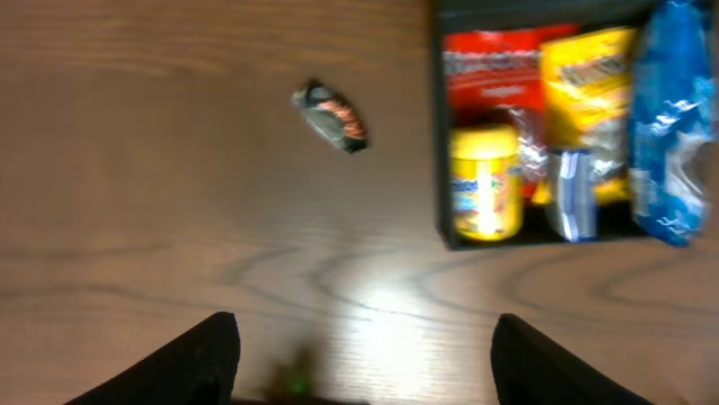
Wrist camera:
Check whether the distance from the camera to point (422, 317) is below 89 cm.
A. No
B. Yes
B

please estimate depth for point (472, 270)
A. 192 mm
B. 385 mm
B

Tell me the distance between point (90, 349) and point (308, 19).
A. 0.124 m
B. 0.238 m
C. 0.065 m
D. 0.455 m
D

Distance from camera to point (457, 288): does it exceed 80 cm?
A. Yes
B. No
B

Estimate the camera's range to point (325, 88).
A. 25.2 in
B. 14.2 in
B

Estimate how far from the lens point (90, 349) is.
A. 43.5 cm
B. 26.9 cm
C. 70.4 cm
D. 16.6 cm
A

